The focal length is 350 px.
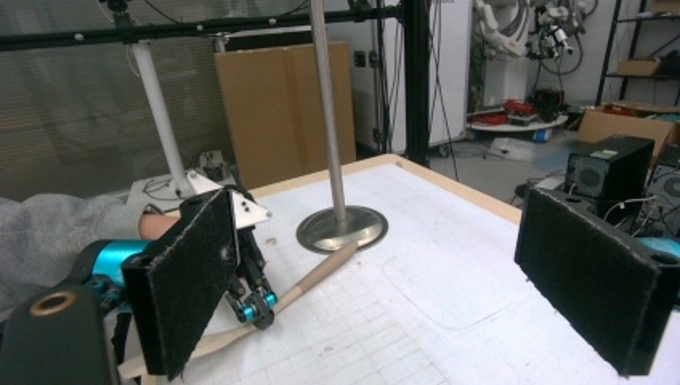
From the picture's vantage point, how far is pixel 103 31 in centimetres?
104.4

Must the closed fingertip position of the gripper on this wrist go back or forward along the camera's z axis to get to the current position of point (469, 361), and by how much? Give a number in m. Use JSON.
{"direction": "forward", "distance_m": 0.209}

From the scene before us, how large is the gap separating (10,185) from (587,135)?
4.317m

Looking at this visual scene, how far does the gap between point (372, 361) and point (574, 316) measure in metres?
0.289

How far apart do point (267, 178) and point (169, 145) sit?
2.242 ft

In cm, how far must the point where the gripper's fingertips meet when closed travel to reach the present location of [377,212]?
48.6

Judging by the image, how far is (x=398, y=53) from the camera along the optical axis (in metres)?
2.005

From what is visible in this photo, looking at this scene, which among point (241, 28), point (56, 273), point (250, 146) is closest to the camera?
point (56, 273)

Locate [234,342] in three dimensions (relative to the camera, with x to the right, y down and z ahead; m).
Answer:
(-0.112, 0.161, 0.372)

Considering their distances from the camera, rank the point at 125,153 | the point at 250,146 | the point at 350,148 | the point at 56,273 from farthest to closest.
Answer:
the point at 125,153 → the point at 350,148 → the point at 250,146 → the point at 56,273

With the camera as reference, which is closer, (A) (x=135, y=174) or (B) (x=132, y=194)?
(B) (x=132, y=194)

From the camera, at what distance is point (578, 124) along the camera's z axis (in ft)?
10.538

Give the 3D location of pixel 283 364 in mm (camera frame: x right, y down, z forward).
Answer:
(-56, 169, 339)

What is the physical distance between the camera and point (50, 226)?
0.374 metres

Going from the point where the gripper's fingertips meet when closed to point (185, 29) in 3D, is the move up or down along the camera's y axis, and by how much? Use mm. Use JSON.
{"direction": "up", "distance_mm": 542}

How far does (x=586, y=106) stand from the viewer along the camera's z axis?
3.267 metres

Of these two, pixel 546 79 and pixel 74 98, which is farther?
pixel 546 79

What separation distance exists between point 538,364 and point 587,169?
1.552 m

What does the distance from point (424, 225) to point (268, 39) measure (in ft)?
6.298

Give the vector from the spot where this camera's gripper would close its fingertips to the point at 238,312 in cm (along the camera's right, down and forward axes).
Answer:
(-11.6, 12.0, 25.4)

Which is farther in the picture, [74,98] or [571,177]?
[74,98]

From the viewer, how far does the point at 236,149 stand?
6.688 feet

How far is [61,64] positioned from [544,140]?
3.820m

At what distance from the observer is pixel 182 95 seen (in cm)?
277.8

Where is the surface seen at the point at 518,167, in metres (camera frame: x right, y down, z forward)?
(1.335, -0.181, 2.596)

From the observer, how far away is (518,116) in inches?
122.01

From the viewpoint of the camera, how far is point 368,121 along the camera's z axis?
261.2 cm
